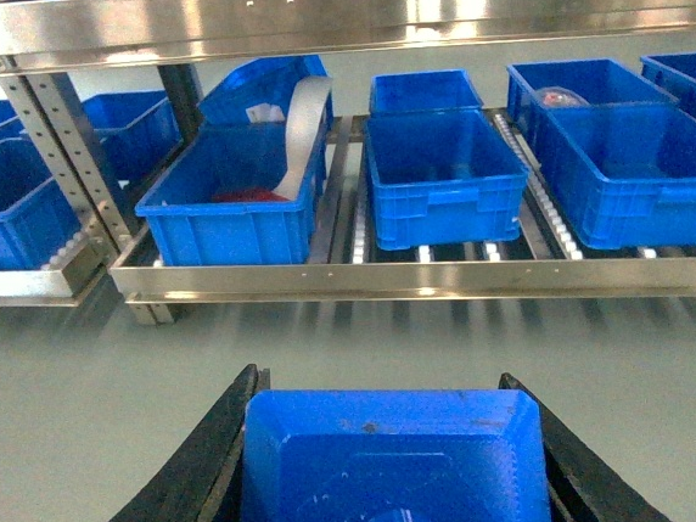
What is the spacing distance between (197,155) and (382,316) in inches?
26.95

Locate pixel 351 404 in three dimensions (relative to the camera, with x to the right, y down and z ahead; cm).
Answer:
(0.0, 2.0, 7.0)

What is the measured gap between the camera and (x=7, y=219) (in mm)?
1063

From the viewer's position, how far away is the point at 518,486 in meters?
0.07

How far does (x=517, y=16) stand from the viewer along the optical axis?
68.4 cm

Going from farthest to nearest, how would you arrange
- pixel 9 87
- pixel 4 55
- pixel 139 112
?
pixel 139 112 → pixel 9 87 → pixel 4 55

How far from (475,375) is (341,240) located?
0.49m

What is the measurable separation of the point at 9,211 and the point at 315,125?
75.1 centimetres

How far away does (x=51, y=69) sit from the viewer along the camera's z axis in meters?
0.81

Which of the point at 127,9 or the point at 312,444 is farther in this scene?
the point at 127,9

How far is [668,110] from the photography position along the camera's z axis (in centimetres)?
127.6

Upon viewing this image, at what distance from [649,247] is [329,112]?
42.66 inches

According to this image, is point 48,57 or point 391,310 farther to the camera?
point 391,310

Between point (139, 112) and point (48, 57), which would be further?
point (139, 112)

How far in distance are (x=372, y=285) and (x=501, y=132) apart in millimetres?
953

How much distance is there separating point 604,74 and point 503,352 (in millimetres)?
1075

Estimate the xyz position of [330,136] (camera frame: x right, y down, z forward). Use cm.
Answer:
(-6.3, -43.3, 170.8)

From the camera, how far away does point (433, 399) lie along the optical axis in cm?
7.0

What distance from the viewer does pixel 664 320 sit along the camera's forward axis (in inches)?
52.25

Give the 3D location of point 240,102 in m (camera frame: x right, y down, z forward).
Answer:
(-0.313, -0.459, 1.414)

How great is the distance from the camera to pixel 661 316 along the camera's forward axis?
1335 mm

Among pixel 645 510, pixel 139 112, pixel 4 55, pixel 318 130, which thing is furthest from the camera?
pixel 139 112

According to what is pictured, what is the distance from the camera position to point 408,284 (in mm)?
1063
